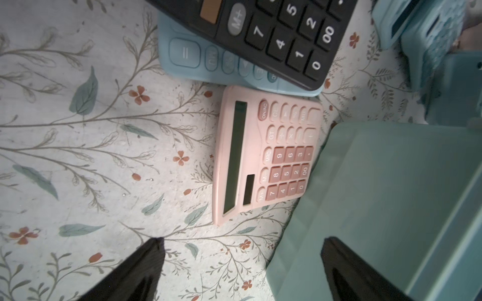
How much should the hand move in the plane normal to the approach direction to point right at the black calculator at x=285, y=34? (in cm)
Aligning the claw with the black calculator at x=285, y=34 in the tool frame takes 3.2cm right and 10.2cm up.

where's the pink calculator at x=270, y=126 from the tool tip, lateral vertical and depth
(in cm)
Relative to the gripper's fingertips, the pink calculator at x=270, y=126 is positioned 3.0cm right, 3.1cm up and 10.2cm forward.

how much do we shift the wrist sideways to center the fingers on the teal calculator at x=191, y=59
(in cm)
The lateral move that lines the hand up with the teal calculator at x=191, y=59 is 3.9cm left.

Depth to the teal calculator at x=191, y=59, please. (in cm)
The distance between the lens and the teal calculator at x=191, y=59 is 13.4cm.

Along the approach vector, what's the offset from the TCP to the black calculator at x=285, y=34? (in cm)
The black calculator at x=285, y=34 lies ahead of the gripper tips, along the gripper axis, by 7.9cm.

